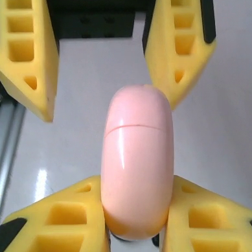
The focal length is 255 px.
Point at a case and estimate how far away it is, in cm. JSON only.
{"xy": [138, 152], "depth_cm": 6.4}
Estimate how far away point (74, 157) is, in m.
0.387
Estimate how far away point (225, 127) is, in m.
0.409
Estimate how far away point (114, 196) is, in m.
0.064
